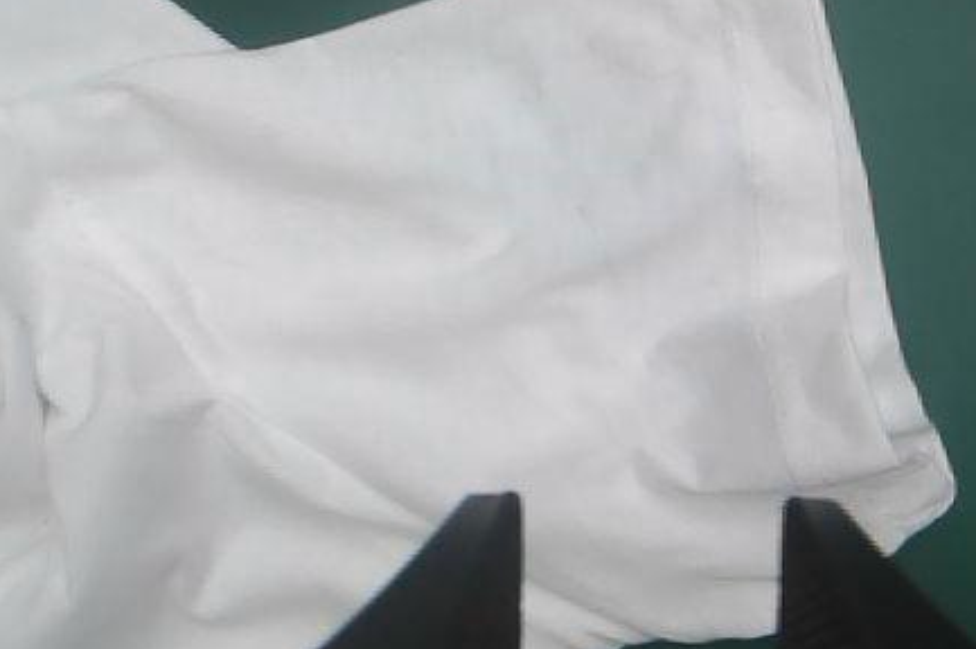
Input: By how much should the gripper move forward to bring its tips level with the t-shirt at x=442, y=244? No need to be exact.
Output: Roughly 6 inches
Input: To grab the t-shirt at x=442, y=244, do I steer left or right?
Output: Left
